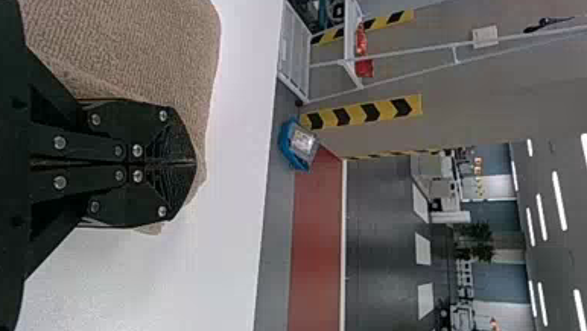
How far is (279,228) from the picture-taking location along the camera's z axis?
205.5 cm

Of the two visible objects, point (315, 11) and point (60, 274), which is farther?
point (315, 11)

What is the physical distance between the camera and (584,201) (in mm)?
5265

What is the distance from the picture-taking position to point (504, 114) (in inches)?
74.26

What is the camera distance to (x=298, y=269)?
2.214 meters

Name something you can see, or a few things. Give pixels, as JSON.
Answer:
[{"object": "towel", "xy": [131, 32]}]

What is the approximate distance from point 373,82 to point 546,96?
911mm

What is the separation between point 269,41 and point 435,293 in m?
8.343

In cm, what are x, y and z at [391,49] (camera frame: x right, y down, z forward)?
(62.0, -73.6, 204.9)

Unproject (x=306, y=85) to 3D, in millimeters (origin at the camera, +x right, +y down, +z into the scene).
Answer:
(88, -537, 2212)

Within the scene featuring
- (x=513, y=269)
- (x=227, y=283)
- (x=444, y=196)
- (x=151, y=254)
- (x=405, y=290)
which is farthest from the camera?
(x=513, y=269)

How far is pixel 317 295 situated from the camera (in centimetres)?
241.8

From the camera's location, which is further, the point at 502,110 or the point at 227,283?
the point at 502,110

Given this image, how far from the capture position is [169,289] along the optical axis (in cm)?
26.1

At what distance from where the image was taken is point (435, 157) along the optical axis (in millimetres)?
6427

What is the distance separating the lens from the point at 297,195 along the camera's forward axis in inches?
89.96

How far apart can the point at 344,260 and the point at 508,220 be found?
36.688 feet

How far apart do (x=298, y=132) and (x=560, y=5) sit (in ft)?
5.049
